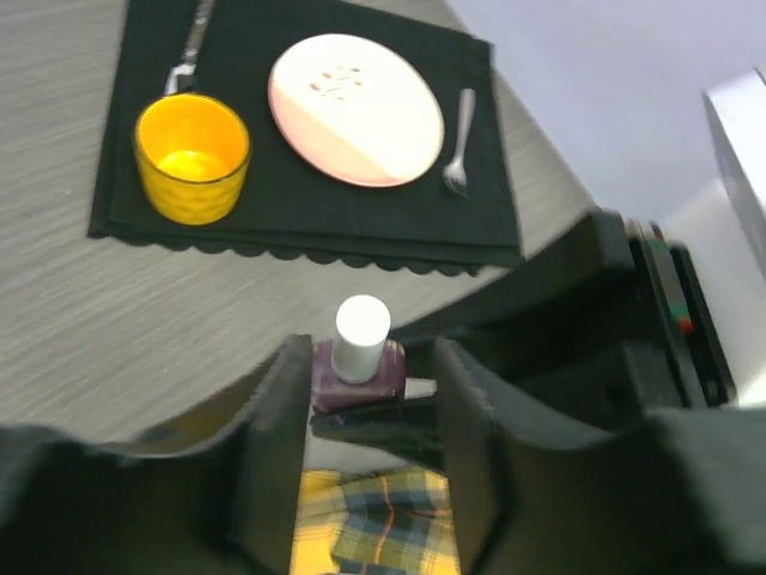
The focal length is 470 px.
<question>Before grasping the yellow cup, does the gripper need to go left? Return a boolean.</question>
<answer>true</answer>
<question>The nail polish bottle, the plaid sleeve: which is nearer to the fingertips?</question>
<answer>the nail polish bottle</answer>
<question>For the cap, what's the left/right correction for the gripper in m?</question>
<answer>0.003 m to the left</answer>
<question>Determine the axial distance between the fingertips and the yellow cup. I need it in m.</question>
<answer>around 0.307 m</answer>
